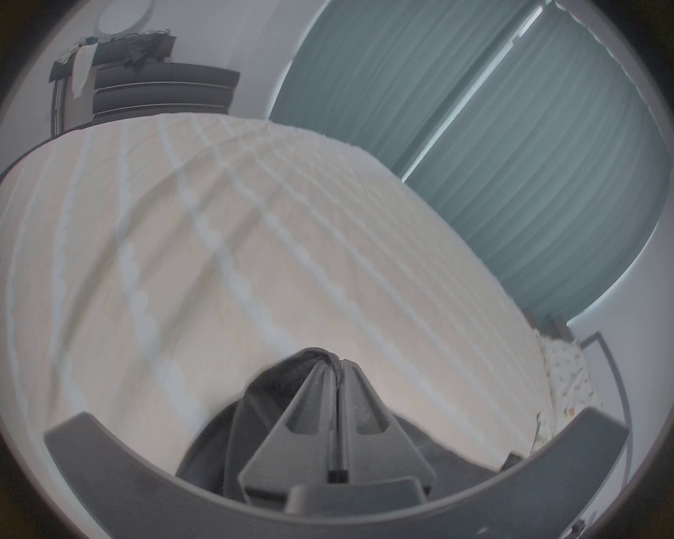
how far between pixel (316, 157) and pixel (403, 335)
In centimetres, please. No need to be exact. Answer: ~47 centimetres
Is pixel (403, 335) in front of pixel (420, 412), as seen from the camera? Answer: no
which is deeper pixel (469, 324) or pixel (438, 371) Answer: pixel (469, 324)
Please tell me the depth of pixel (234, 378) as seen from the camera. In centimetres, please. No need to be exact. Answer: ~10 centimetres
What's the camera depth reading for pixel (188, 159) (centimetres)? No need to be exact. Answer: ~19 centimetres
Distance from camera to pixel (316, 157): does it exceed 76 centimetres? Answer: no
how far apart pixel (234, 378) and pixel (438, 371)
In centimetres, please. No need to be exact. Answer: ~22 centimetres
